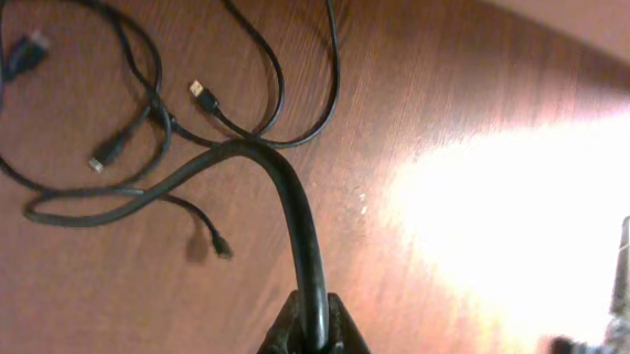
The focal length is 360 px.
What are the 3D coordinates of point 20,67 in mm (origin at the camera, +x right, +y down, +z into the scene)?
(-269, -100, 326)

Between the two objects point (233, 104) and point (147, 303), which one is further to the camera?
point (233, 104)

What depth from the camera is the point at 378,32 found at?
0.396 m

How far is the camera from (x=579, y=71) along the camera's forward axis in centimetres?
44.1

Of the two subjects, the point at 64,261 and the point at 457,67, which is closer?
the point at 64,261

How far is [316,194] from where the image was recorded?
36.1 centimetres

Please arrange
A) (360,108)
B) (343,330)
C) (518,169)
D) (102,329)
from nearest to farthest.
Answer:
(343,330)
(102,329)
(360,108)
(518,169)

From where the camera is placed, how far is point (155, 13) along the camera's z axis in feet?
1.163

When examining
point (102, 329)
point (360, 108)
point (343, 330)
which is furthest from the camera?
point (360, 108)

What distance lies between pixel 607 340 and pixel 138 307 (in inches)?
19.88

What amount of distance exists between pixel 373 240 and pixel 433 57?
21.7cm

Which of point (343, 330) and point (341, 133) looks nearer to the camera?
point (343, 330)

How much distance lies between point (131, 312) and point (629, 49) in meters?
0.633

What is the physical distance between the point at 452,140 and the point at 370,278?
0.177 metres

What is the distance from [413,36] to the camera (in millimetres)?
403

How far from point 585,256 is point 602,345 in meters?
0.100

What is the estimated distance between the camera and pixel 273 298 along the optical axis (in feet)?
1.117

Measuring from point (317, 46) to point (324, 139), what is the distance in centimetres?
10.1

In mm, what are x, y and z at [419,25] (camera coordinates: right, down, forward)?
(120, -172, 407)

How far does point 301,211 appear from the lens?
0.089 metres

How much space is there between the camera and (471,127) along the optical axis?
1.322 feet

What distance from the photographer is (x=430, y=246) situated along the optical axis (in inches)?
14.83

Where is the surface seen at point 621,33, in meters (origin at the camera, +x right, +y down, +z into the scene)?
(0.368, -0.172, 0.424)
